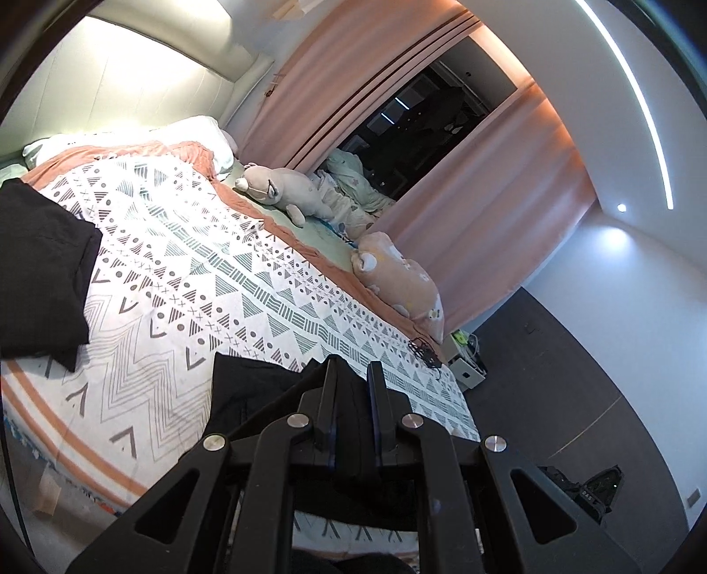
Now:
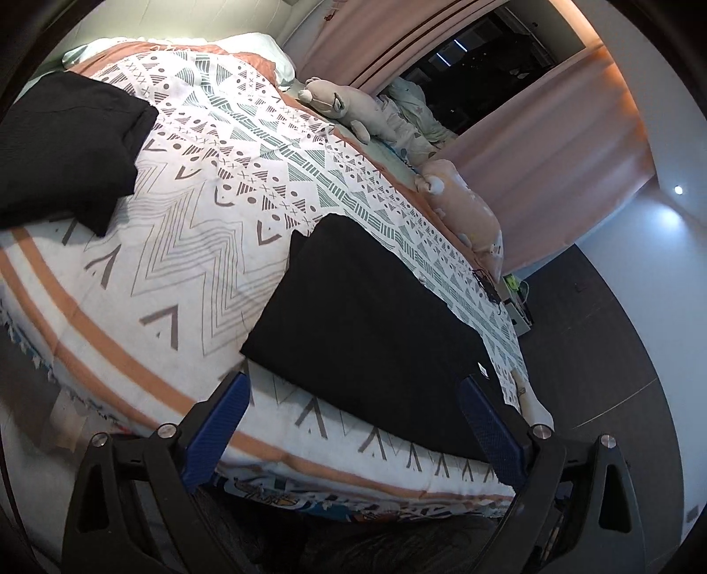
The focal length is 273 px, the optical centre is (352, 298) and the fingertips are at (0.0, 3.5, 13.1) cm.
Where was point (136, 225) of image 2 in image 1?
[95, 365]
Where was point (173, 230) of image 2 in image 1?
[122, 367]
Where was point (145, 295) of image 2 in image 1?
[110, 420]
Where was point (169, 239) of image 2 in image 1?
[120, 375]
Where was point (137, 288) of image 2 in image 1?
[104, 416]
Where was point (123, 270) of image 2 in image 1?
[92, 402]
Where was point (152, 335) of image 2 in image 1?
[119, 449]
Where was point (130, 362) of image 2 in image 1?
[107, 466]
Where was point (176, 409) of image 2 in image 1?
[138, 495]
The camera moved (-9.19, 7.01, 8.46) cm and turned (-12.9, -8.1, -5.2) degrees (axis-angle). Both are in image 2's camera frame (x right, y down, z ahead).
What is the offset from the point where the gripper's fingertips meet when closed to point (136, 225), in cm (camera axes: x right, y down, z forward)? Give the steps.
In image 1: (95, 365)
Lens distortion: too large to triangulate
Depth by eye ≈ 19.3 cm
Right of the camera ≈ -20.6 cm
Down from the camera ≈ -7.0 cm
From the fingertips = (right, down, depth) − fingertips = (-20.6, -7.0, 19.3) − (0.0, 3.5, 13.1) = (-20.6, -10.5, 6.2) cm
Between the fingers? no
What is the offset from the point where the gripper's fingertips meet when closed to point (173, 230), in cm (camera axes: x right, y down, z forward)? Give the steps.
In image 1: (122, 367)
Lens distortion: too large to triangulate
Depth by eye ≈ 22.8 cm
Right of the camera ≈ -18.2 cm
Down from the camera ≈ -7.0 cm
From the fingertips = (right, down, depth) − fingertips = (-18.2, -7.0, 22.8) − (0.0, 3.5, 13.1) = (-18.2, -10.5, 9.7) cm
Between the fingers? no
